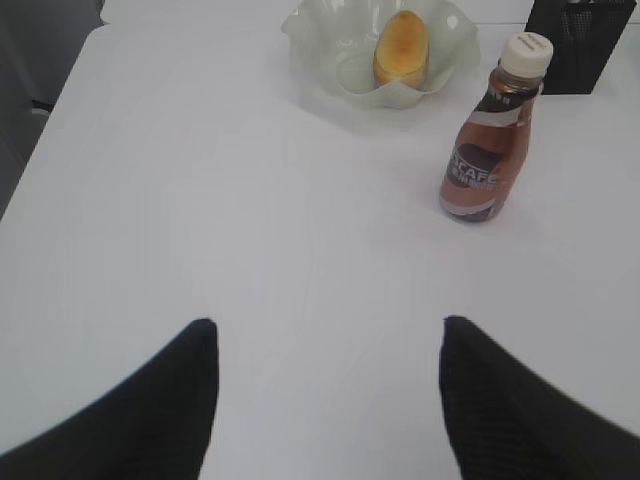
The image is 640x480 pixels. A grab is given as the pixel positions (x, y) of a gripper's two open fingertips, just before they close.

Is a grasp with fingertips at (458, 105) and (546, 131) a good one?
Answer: No

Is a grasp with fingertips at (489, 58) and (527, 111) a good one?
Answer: Yes

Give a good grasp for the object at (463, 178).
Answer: [[471, 77], [556, 100]]

